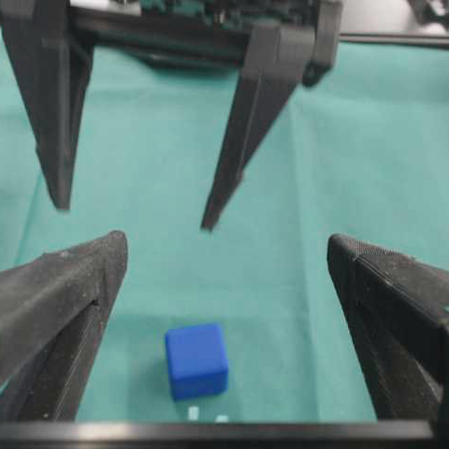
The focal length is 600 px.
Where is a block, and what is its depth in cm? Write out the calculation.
Location: (195, 360)
Opposite edges: (192, 326), (202, 396)
Size in the image = sqrt((202 - 192)^2 + (396 - 326)^2) = 71 px
Real size: about 5.0 cm
Distance = focal length * real size / size in the image = 600 * 5.0 / 71 = 42.3 cm
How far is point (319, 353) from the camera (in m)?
0.442
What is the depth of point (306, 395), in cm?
42.2
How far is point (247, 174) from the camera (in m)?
0.550
